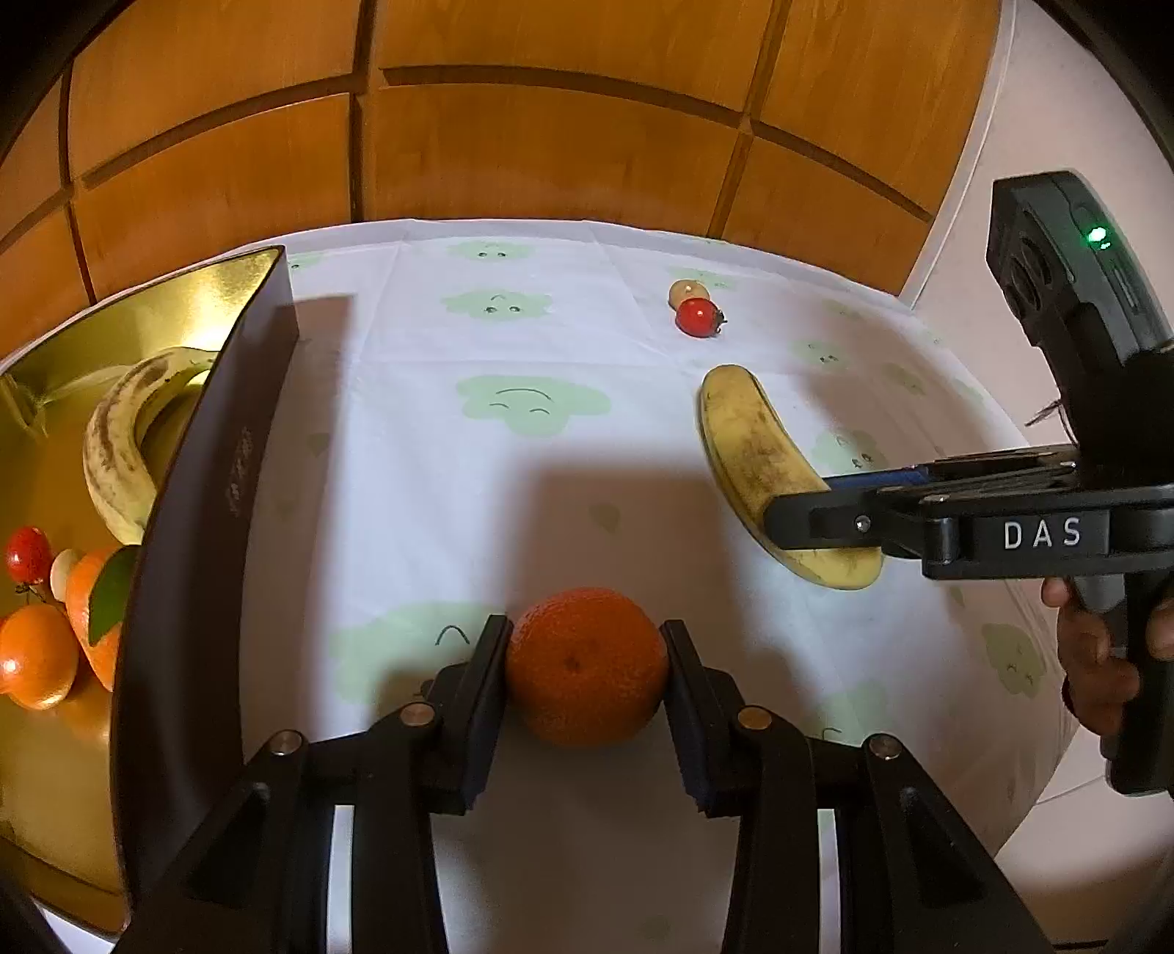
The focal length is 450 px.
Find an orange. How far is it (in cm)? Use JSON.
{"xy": [585, 654], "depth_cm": 9.3}
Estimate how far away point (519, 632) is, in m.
0.101
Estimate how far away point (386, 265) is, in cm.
27.2
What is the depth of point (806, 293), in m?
0.393
